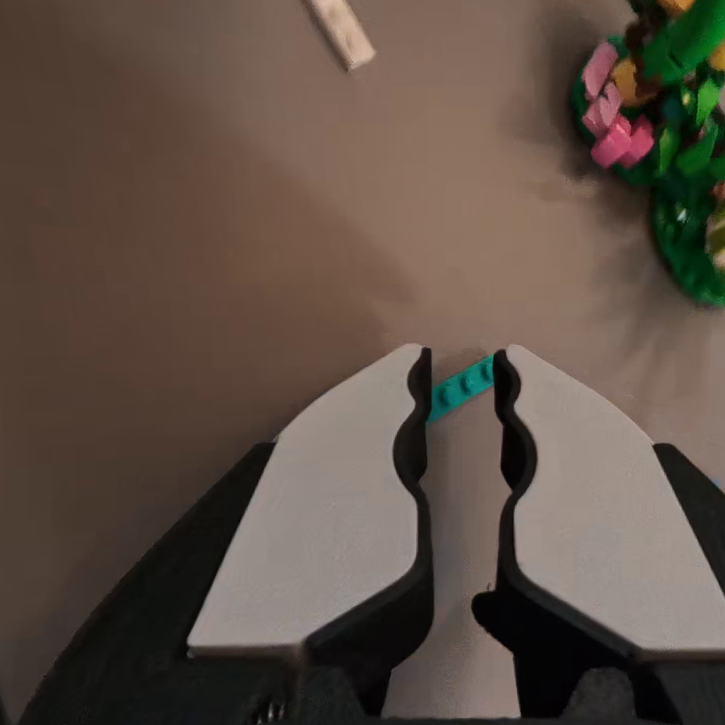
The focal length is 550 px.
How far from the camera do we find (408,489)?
8.6 cm

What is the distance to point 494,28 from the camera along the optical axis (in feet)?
0.58

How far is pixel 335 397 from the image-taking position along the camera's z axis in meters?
0.11

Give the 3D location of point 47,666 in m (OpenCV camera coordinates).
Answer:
(-0.062, 0.063, 0.125)

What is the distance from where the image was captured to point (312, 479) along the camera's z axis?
9.0 centimetres

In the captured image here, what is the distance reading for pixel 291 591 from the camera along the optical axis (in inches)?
2.82

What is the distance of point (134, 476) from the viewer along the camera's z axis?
5.27 inches

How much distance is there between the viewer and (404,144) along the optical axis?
0.537 feet

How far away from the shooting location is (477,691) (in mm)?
151

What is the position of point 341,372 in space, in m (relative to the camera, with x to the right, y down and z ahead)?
(-0.004, 0.003, 0.150)

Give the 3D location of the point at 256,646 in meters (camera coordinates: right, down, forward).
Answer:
(-0.011, 0.033, 0.066)

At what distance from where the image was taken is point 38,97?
5.40 inches
